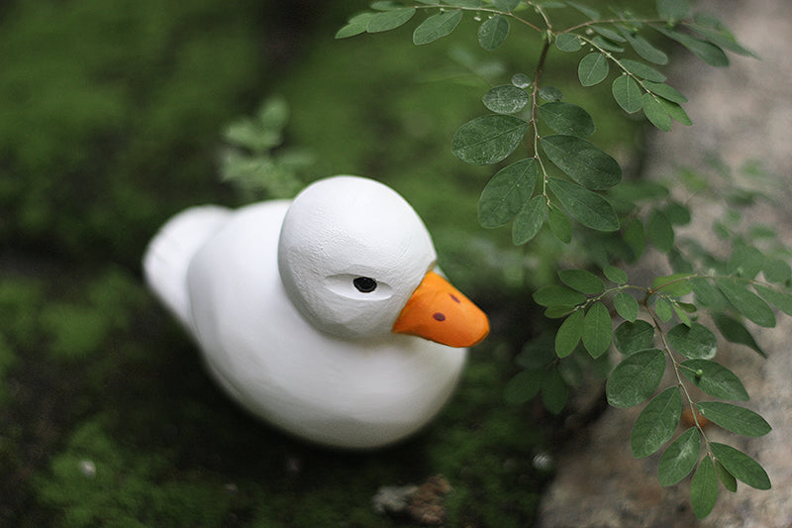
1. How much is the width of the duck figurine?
7 cm, roughly.
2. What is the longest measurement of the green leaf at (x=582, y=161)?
Roughly 2 cm.
